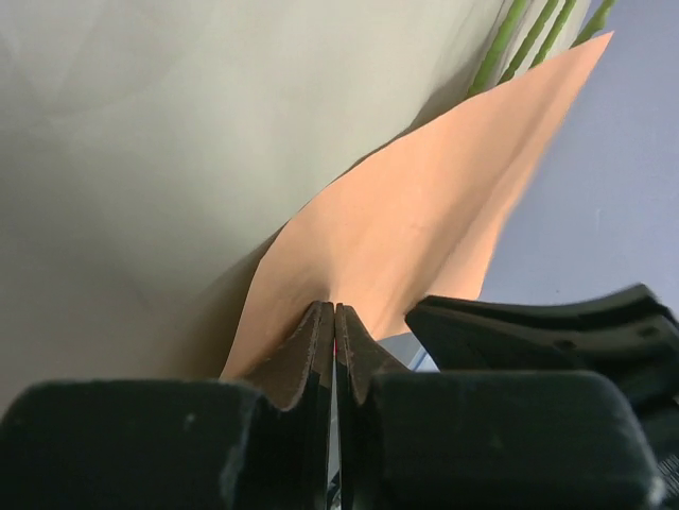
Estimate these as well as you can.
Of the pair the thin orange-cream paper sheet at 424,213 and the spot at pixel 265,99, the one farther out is the thin orange-cream paper sheet at 424,213.
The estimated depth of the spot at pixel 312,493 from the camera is 7 centimetres.
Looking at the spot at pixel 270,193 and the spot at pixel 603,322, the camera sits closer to the spot at pixel 270,193.
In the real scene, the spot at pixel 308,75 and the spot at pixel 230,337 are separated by 6 centimetres, point to point.
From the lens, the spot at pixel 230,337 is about 10 centimetres away.
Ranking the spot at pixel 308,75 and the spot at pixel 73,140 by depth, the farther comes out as the spot at pixel 308,75.
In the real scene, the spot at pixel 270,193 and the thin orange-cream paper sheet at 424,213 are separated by 10 centimetres, point to point.
